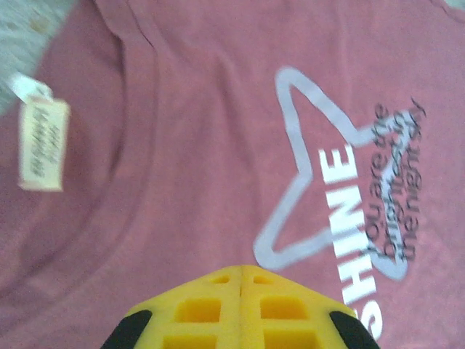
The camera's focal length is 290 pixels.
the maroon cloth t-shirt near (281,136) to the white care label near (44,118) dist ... 13.5 cm
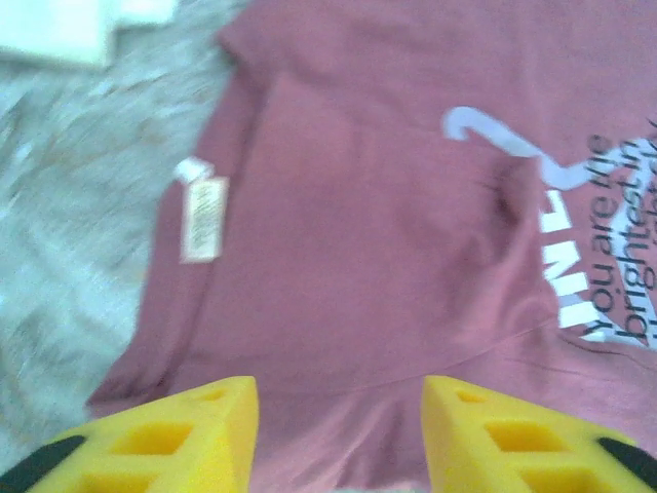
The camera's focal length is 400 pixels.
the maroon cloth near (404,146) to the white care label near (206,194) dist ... 11.2 cm
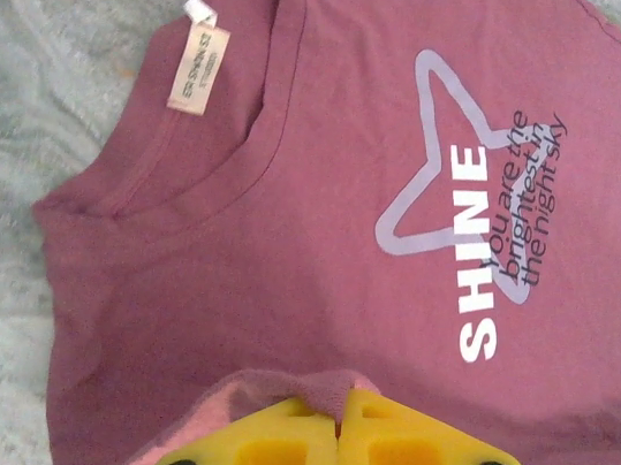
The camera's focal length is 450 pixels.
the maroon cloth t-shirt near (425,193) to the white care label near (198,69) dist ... 15.1 cm
